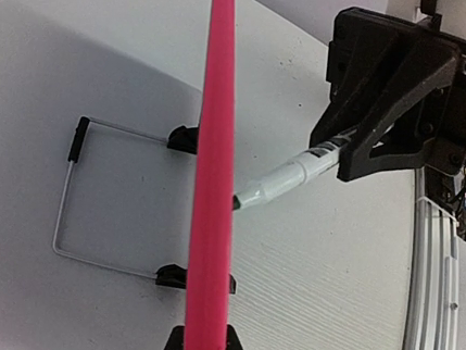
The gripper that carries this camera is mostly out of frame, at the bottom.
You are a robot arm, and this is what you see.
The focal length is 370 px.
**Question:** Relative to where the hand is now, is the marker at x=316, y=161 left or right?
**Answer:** Right, as far as I can tell.

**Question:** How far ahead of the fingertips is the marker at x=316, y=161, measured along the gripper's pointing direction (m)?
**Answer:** Estimated 0.049 metres.

